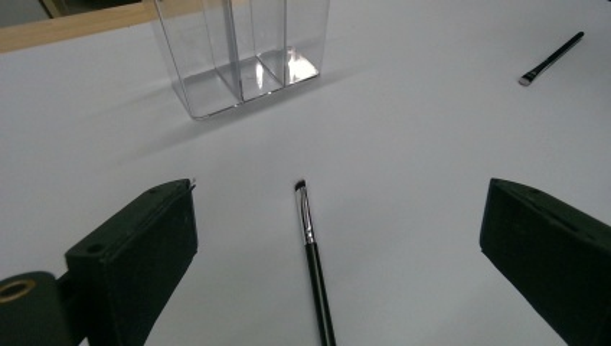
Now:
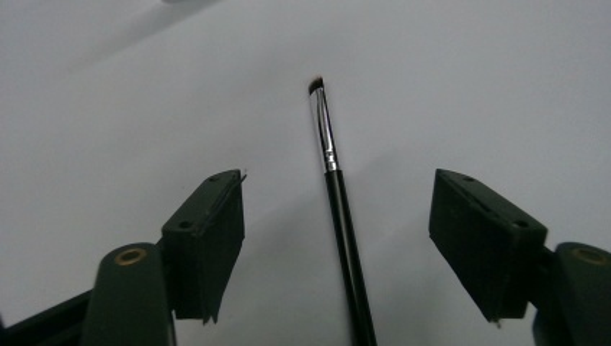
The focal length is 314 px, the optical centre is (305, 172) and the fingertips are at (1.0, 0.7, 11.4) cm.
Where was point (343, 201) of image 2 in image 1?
[318, 264]
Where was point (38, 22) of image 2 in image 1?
[97, 127]
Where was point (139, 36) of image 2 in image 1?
[173, 142]
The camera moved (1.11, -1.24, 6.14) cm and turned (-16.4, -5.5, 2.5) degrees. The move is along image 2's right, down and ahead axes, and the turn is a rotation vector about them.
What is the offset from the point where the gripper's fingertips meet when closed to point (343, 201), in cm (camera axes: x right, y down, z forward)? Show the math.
In image 1: (318, 264)
Lens distortion: small
Corrected for the turn = (318, 264) rotated by (16.4, 5.5, -2.5) degrees = (349, 171)
Parallax in y = 171 - 201 = -30 px
Pixels from centre = 171 - 172 = -1 px
Depth = (focal length · move down - pixels from centre · move ahead) / parallax = (314 · (-1.24) - (-1) · 6.14) / (-30) = (-389.36 - (-6.14)) / (-30) = -383.22 / (-30) = 12.8 cm
Right of the camera = (x - centre x) · depth / focal length = (343 - 305) · 12.8 / 314 = 1.5 cm
Down from the camera = (y - centre y) · depth / focal length = (201 - 172) · 12.8 / 314 = 1.2 cm
From the fingertips = (right, down, depth) - fingertips = (1.5, 1.2, 12.8) - (1.0, 0.7, 11.4) = (0.5, 0.5, 1.4) cm
Between the fingers? maybe
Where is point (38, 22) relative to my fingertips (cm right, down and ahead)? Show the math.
In image 1: (97, 127)
Lens distortion: small
Corrected for the turn = (97, 127) rotated by (16.4, 5.5, -2.5) degrees = (120, 43)
Parallax in x = 120 - 38 = 82 px
Pixels from centre = 120 - 305 = -185 px
Depth = (focal length · move right - pixels from centre · move ahead) / parallax = (314 · 1.11 - (-185) · 6.14) / 82 = (348.54 - (-1135.9)) / 82 = 1484.44 / 82 = 18.1 cm
Right of the camera ≈ -15.6 cm
Down from the camera ≈ -8.8 cm
From the fingertips = (right, down, depth) - fingertips = (-15.6, -8.8, 18.1) - (1.0, 0.7, 11.4) = (-16.6, -9.5, 6.7) cm
Between the fingers? no
